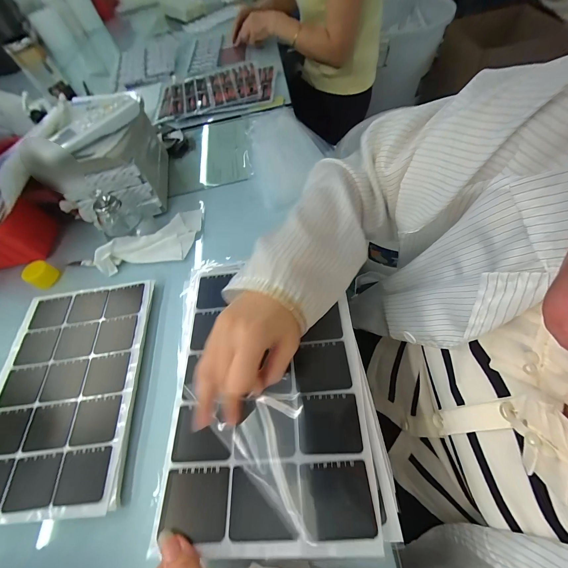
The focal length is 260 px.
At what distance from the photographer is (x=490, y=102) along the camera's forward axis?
0.204m

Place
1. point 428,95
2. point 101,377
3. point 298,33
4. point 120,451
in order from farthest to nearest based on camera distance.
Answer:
1. point 428,95
2. point 298,33
3. point 101,377
4. point 120,451

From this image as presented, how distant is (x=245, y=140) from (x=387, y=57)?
109.0 centimetres

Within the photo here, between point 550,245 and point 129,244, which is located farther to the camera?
point 129,244

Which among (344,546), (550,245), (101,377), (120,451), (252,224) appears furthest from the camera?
(252,224)

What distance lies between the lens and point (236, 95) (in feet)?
2.107

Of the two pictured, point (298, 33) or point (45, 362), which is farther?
point (298, 33)

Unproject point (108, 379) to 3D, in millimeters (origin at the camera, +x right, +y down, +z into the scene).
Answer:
(-221, 121, 333)

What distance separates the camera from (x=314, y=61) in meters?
0.798

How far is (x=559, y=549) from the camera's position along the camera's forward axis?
0.162 metres

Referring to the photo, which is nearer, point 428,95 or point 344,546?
point 344,546

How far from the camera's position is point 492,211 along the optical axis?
0.206 metres

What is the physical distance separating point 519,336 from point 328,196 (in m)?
0.211

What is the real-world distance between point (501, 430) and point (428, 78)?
61.14 inches

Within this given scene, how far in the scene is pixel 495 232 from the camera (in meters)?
0.210

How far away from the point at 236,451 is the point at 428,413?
0.229 metres

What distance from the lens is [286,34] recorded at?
777 millimetres

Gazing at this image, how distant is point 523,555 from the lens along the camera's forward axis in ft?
0.601

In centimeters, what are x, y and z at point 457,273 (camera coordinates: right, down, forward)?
(16.6, -1.0, 25.2)

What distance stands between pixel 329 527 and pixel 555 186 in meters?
0.277

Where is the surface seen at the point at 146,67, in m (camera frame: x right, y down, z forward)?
(-0.452, -0.711, 0.866)

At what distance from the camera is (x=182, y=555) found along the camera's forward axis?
195mm

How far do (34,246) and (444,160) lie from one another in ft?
2.027
